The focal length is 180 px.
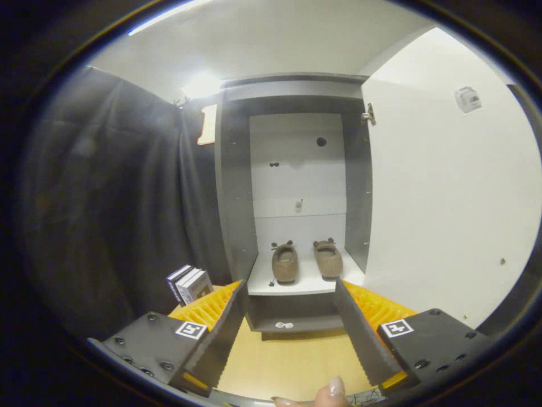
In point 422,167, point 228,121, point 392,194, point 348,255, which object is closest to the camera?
point 422,167

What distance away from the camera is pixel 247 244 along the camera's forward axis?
1.824 ft

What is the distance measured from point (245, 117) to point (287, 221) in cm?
46.6

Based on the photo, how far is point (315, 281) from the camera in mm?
462

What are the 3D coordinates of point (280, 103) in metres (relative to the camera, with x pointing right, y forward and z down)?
(0.017, 0.479, -0.342)

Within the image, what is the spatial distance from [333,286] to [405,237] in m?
0.254

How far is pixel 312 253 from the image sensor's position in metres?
0.659

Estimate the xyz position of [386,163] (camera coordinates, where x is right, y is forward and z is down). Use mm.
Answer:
(229, 314, -96)

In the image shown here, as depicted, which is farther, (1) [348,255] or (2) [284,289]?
(1) [348,255]

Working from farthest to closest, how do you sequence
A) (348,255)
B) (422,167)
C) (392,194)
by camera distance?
(348,255) > (392,194) > (422,167)

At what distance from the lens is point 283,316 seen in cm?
52.7

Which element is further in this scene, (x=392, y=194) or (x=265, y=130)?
(x=265, y=130)

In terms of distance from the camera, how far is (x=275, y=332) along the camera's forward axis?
0.455 meters

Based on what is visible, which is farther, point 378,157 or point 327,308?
point 327,308

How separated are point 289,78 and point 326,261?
1.894ft

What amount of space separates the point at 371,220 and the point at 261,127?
1.768 ft

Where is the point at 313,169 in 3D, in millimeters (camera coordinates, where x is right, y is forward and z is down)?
(151, 654, -145)

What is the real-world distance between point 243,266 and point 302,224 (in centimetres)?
30.2

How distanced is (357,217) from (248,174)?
39.6cm

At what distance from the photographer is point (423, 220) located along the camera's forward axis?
21.4cm

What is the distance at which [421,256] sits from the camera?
0.211 meters

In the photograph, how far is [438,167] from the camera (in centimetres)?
17.2

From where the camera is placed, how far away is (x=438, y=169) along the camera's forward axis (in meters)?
0.171
